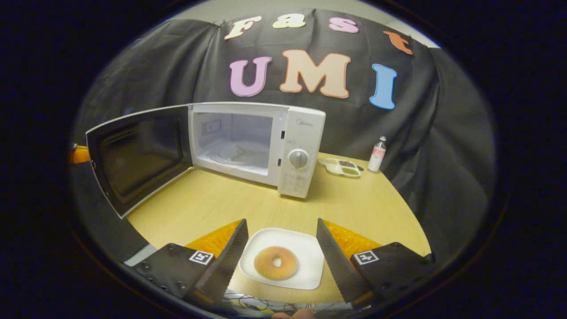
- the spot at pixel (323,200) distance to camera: 38 cm
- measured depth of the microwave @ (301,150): 31 cm
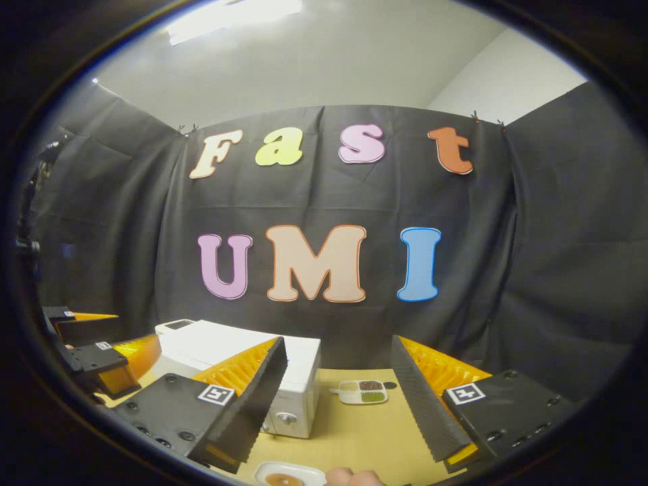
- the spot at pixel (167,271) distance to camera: 87 cm
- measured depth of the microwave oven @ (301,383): 33 cm
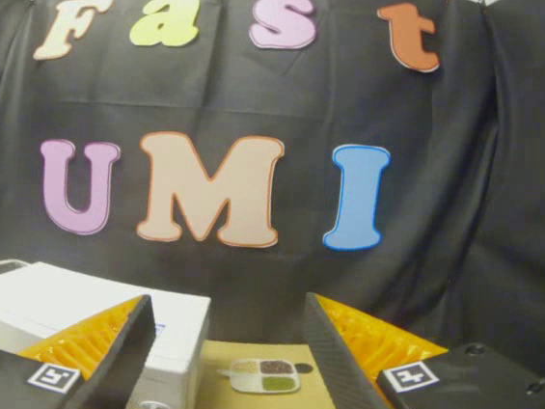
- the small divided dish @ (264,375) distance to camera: 64 cm
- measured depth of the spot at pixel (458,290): 81 cm
